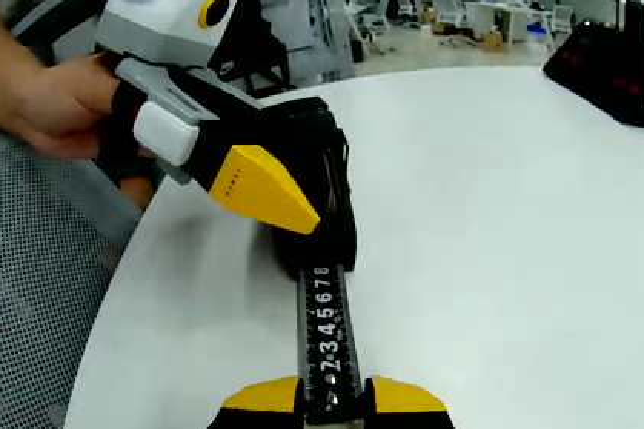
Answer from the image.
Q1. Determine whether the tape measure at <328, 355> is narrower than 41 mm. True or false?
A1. True.

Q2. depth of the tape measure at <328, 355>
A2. Its depth is about 4.7 in.

